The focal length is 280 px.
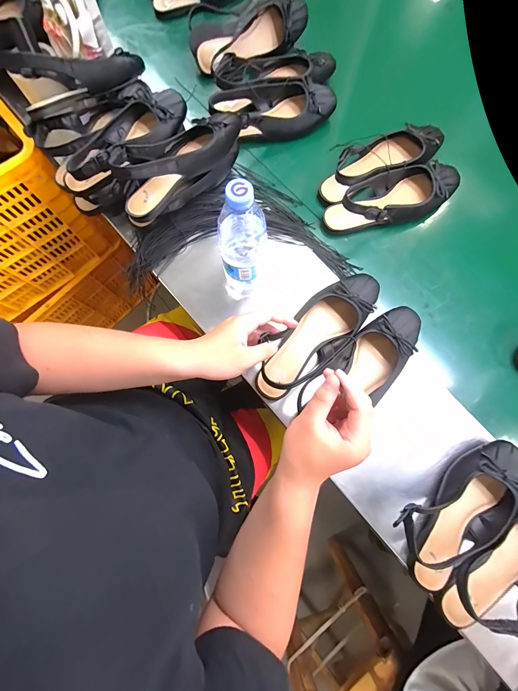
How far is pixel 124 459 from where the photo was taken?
31.0 centimetres

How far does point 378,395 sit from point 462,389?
0.604 feet

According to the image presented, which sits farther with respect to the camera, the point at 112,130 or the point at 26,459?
the point at 112,130

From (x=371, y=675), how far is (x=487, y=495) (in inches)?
21.04

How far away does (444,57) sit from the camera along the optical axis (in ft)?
3.26

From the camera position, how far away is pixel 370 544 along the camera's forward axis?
1126 millimetres

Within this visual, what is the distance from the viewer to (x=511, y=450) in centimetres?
42.6

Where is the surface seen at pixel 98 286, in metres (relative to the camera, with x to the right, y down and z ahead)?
(-0.580, -0.214, 1.023)

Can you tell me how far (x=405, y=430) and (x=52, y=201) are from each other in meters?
0.94

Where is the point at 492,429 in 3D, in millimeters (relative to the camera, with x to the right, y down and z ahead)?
(396, 142, 481)

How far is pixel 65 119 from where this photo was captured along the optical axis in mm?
519

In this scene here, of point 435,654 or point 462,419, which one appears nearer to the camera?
point 462,419

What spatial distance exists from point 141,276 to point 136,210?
0.11 metres

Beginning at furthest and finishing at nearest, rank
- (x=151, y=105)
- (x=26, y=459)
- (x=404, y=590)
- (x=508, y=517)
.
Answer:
(x=404, y=590), (x=151, y=105), (x=508, y=517), (x=26, y=459)

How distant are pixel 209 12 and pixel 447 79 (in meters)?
0.92

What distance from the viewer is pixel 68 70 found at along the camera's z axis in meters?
0.49

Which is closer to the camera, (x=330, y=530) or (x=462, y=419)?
(x=462, y=419)

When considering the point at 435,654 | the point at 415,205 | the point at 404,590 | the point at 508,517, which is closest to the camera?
the point at 508,517

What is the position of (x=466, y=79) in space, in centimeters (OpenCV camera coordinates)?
(78.1, -100.1, 106.4)

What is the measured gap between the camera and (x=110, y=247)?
0.93 m

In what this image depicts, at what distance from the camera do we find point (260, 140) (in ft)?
1.93

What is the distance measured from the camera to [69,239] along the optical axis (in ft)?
2.62

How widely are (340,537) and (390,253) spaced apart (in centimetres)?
121.3
